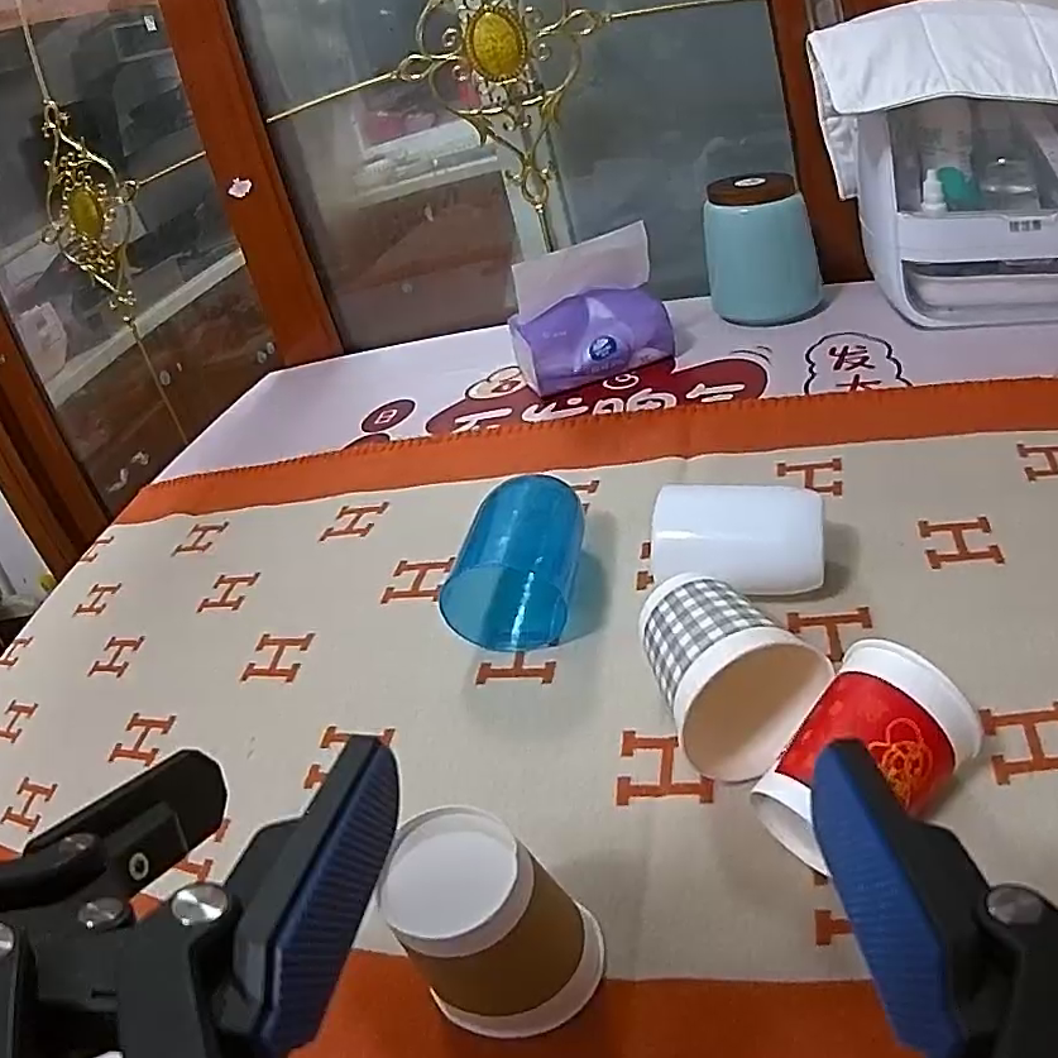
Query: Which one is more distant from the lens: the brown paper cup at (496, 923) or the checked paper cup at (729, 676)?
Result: The checked paper cup.
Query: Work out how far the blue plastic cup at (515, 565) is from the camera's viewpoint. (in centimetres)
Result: 40.5 cm.
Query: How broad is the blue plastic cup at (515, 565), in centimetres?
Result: 6.7 cm.
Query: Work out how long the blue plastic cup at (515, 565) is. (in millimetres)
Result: 108 mm.
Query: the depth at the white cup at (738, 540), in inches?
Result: 15.6 in.
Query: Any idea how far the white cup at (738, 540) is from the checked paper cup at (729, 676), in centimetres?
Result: 10.9 cm.
